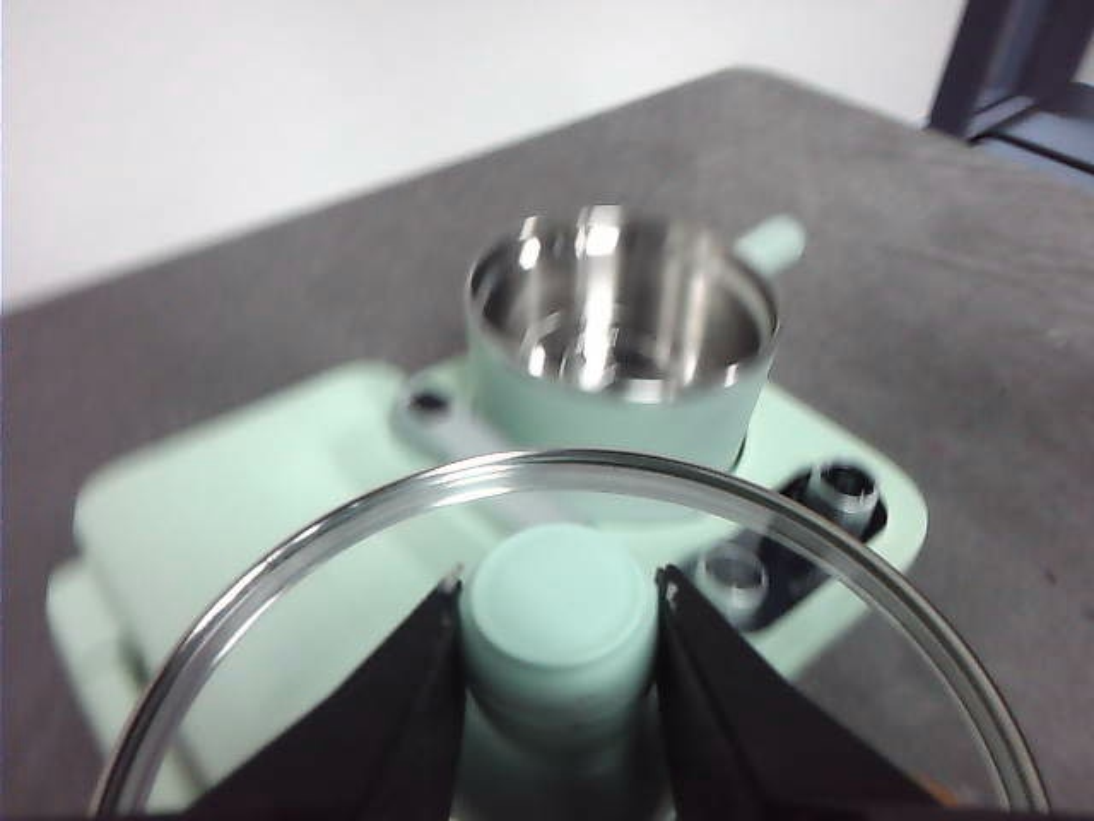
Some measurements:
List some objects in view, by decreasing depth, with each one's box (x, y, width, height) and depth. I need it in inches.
- mint green saucepan: [465, 205, 340, 264], 18.0 in
- mint green toy stove: [48, 359, 878, 448], 13.1 in

